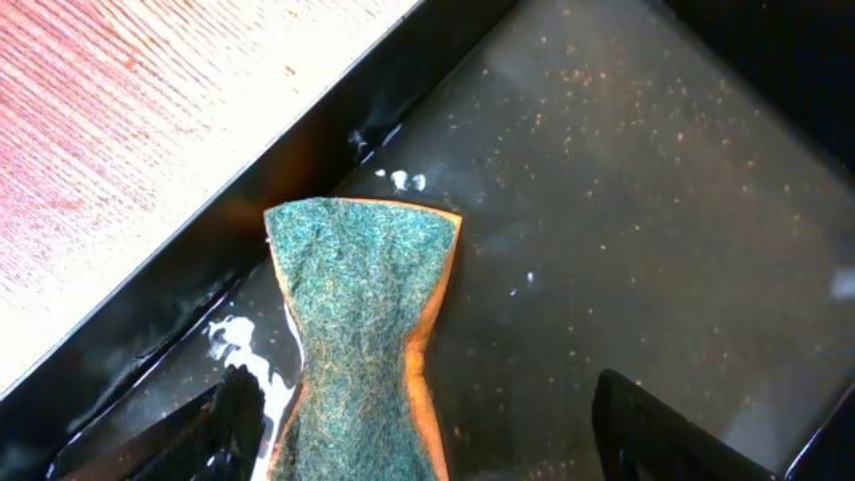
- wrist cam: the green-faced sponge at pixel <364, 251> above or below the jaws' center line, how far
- Up: 23 millimeters
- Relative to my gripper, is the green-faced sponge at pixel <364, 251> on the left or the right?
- Left
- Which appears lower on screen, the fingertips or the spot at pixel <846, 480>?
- The spot at pixel <846, 480>
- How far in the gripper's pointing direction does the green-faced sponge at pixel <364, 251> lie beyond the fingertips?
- 23 millimeters
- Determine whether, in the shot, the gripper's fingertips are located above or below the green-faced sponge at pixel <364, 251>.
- Below
